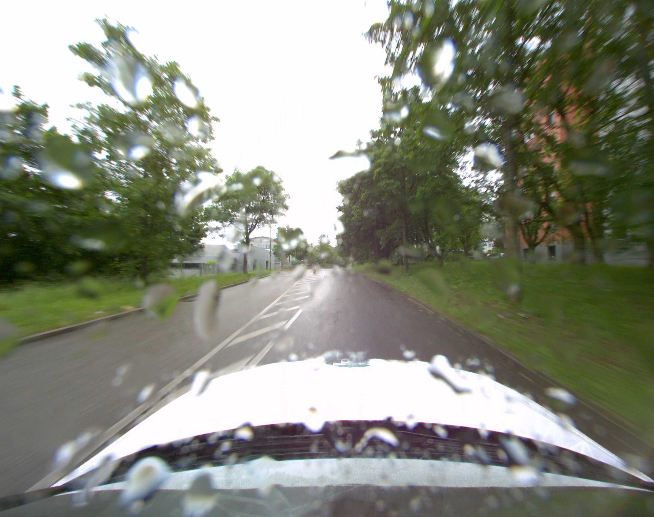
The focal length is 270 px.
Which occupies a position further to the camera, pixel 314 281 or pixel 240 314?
pixel 314 281

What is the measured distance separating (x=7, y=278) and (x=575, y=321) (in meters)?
29.1

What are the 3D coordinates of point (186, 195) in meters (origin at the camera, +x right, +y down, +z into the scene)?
(-8.80, -3.90, 17.56)

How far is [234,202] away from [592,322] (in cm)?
2187

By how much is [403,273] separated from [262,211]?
16.1 metres

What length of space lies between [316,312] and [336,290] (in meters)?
5.40

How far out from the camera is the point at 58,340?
545 cm

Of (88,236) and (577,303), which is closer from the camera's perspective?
(577,303)

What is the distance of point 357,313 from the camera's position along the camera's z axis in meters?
7.23

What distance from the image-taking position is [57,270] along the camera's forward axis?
70.8 feet

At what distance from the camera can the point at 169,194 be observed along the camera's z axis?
1511cm

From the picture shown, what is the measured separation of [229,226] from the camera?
87.4 feet

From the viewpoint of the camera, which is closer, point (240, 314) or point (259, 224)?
point (240, 314)

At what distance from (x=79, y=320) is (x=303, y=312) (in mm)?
5513

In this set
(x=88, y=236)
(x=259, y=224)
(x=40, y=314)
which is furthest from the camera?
(x=259, y=224)

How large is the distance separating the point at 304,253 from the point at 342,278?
54.6 metres

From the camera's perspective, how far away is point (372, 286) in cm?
1402

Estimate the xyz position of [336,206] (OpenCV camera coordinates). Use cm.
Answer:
(109, -544, 2856)

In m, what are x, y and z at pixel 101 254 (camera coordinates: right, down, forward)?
(-18.23, -0.33, 23.08)

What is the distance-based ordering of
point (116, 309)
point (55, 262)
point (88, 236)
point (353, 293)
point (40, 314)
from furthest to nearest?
point (55, 262), point (88, 236), point (353, 293), point (116, 309), point (40, 314)

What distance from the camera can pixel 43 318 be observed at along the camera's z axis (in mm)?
6652

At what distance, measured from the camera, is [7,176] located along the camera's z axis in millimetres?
13718

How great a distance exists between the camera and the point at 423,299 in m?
8.75
